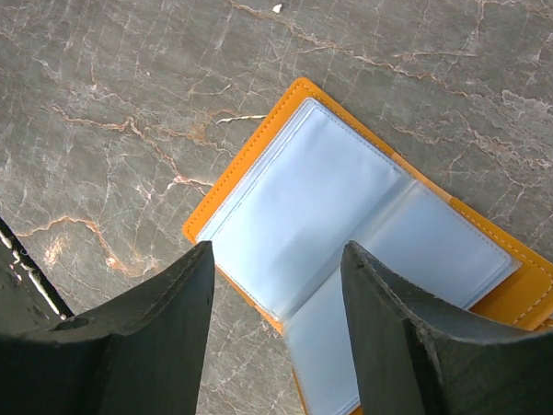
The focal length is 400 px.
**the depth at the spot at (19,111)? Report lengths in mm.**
259 mm

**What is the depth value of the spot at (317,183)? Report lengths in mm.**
188 mm

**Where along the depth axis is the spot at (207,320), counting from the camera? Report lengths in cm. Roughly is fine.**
13 cm

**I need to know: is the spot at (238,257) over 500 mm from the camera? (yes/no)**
No

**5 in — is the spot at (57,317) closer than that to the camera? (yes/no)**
No

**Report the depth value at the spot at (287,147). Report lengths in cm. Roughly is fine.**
19 cm

